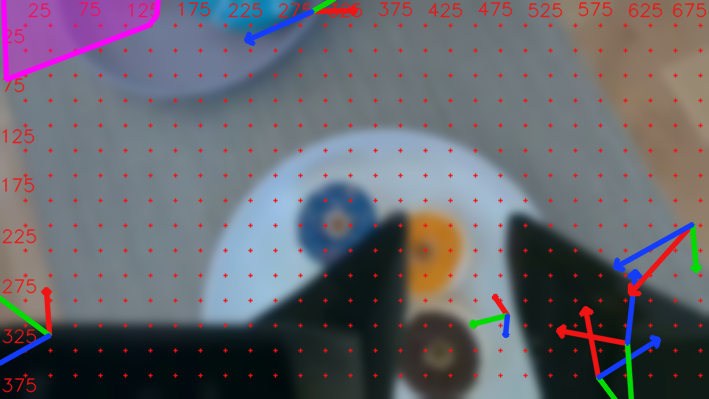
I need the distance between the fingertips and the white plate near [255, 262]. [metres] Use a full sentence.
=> Measured from the fingertips, the white plate near [255, 262] is 0.189 m away.
